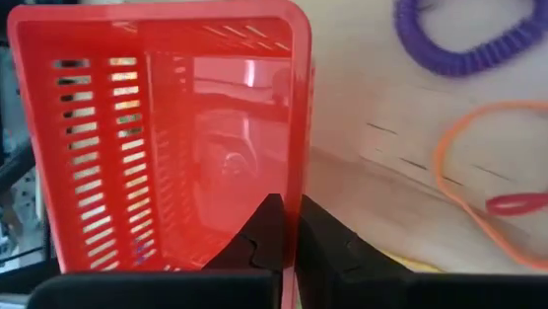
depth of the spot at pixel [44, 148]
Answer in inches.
approximately 5.0 in
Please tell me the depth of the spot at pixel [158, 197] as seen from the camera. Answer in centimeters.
approximately 17.5 cm
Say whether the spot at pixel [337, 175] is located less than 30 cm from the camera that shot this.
yes
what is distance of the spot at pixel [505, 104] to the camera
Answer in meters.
approximately 0.119 m
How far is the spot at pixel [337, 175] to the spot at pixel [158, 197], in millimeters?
approximately 99 mm
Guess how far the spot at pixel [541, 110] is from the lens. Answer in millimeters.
approximately 114 mm
